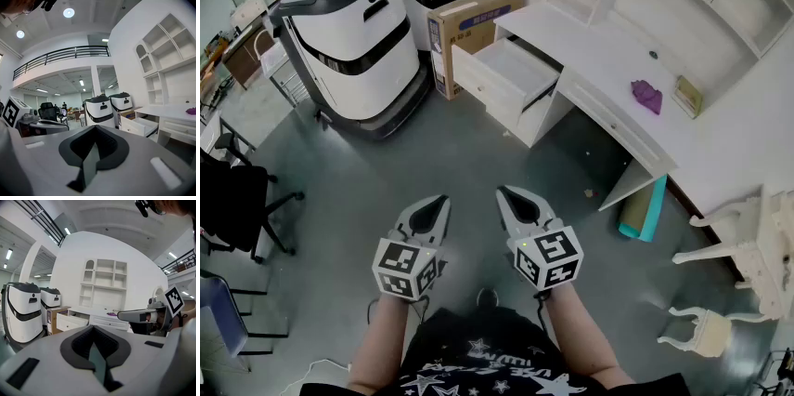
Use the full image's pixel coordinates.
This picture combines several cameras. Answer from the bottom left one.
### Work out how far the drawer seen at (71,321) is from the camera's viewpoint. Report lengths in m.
0.577 metres

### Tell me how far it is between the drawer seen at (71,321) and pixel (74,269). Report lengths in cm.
144.1 centimetres

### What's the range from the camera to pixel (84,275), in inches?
46.7 inches

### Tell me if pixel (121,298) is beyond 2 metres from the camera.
No

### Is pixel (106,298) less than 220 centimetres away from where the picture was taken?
Yes

